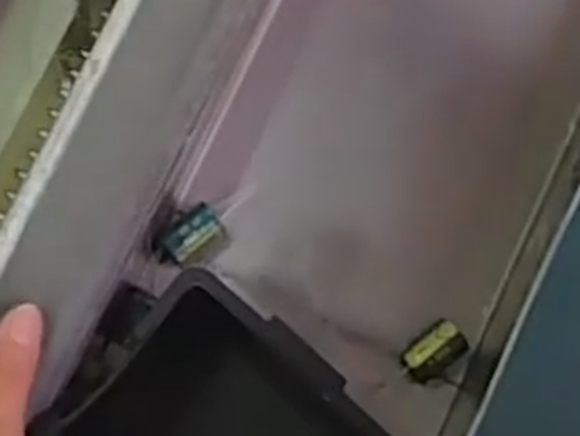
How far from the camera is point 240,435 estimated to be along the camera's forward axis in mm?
460

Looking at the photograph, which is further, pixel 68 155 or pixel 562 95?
pixel 562 95

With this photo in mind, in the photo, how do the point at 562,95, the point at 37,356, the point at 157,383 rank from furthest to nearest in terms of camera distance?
the point at 562,95 > the point at 157,383 > the point at 37,356

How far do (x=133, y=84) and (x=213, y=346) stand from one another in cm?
12.0

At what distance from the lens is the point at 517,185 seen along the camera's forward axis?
491 millimetres

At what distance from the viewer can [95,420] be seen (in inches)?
17.67

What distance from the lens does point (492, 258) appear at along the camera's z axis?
48.1 cm

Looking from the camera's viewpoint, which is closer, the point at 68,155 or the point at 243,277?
the point at 68,155

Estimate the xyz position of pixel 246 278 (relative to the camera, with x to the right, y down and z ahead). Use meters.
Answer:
(-0.019, 0.027, 0.471)

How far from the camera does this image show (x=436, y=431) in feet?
1.54

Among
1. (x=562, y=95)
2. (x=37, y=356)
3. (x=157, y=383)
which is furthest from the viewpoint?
(x=562, y=95)

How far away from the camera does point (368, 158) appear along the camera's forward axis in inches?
19.52

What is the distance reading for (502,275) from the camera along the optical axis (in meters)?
0.48

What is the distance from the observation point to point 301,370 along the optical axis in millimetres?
406

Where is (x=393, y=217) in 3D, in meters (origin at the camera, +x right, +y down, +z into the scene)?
(0.046, 0.000, 0.487)

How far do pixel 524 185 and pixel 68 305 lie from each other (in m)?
0.21

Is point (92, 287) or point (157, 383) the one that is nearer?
point (92, 287)

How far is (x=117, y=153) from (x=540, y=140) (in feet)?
0.65

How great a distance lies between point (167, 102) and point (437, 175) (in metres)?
0.14

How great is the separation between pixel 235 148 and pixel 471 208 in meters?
0.11

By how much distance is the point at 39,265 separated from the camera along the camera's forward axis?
1.340 feet

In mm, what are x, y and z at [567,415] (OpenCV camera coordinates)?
(165, 118, 649)

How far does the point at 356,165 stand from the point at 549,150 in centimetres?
8.7
